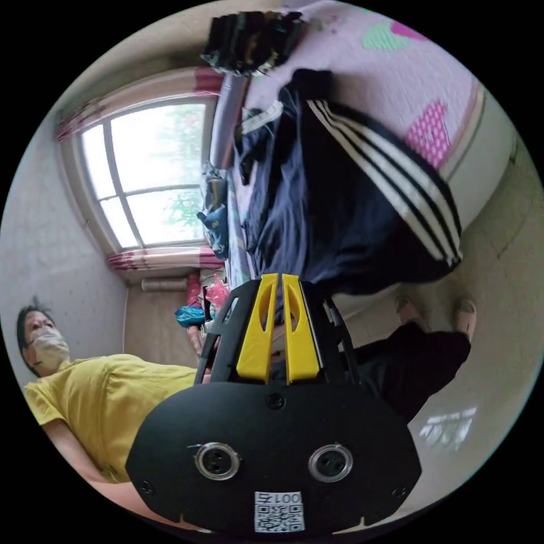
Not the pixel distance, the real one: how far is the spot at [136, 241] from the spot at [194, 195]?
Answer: I get 1.59 meters.
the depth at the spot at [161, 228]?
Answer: About 2.42 meters from the camera.
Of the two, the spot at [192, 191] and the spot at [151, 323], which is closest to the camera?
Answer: The spot at [192, 191] is closest.
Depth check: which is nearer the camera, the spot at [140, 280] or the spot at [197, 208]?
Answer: The spot at [197, 208] is the nearer one.
